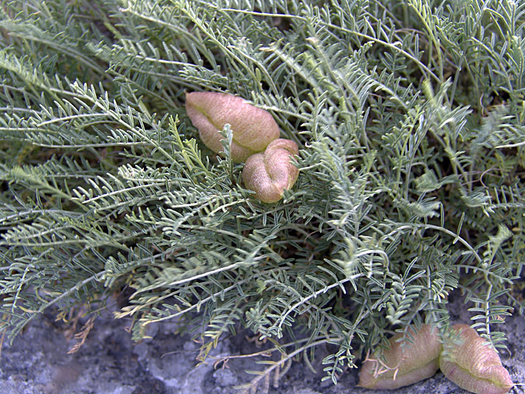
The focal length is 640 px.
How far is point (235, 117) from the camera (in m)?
0.23
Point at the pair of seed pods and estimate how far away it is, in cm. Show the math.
Pixel: (246, 140)
Edge pixels: (192, 92), (292, 185)
Size in the image = sqrt((292 - 192)^2 + (185 - 92)^2) = 137 px
Physical size: about 5.0 cm
Depth = focal length * physical size / size in the image = 640 * 5.0 / 137 = 23.4 cm
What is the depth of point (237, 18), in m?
0.25
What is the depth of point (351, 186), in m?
0.20
